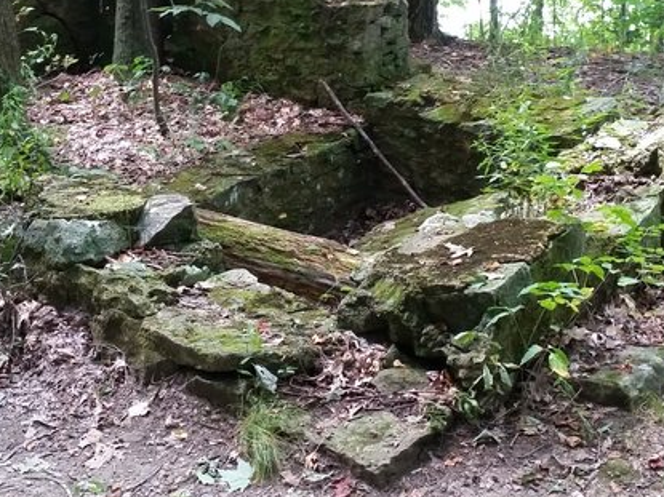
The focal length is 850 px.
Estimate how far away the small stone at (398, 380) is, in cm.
405.5
